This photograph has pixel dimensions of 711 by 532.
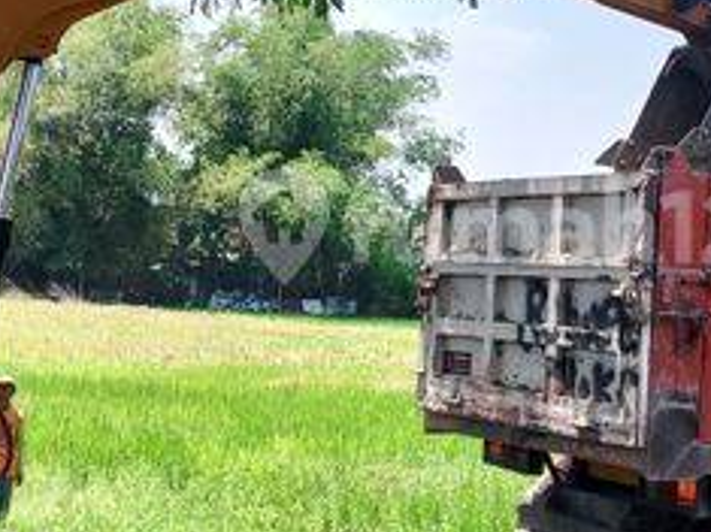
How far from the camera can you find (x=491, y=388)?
9.07m

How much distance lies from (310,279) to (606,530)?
200ft

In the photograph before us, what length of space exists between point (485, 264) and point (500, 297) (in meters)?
0.25

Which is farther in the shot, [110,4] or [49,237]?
[49,237]

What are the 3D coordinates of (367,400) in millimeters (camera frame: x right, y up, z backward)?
(175, -1811, -23271)

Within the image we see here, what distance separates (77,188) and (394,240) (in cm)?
1256

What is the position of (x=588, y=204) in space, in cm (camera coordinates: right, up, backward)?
(113, 30, -827)

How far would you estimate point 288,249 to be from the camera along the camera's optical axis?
67.9 m

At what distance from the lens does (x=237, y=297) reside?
6872 centimetres

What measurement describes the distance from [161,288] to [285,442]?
172 feet

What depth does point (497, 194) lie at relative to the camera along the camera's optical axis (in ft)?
30.2

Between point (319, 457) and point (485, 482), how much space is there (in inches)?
80.6

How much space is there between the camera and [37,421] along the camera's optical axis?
60.2 feet

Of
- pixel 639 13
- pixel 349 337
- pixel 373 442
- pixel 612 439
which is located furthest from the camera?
pixel 349 337

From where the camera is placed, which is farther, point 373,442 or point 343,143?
point 343,143

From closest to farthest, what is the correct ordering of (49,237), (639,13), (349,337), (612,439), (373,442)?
1. (612,439)
2. (639,13)
3. (373,442)
4. (349,337)
5. (49,237)

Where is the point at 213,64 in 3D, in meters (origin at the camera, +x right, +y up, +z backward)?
(-6.04, 8.63, -74.35)

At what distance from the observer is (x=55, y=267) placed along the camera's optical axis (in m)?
68.6

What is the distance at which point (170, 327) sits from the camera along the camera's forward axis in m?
43.5

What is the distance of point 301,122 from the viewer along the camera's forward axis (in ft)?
246

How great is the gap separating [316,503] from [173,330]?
28.8 meters

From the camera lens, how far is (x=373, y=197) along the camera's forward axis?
237 feet

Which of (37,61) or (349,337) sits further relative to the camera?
(349,337)
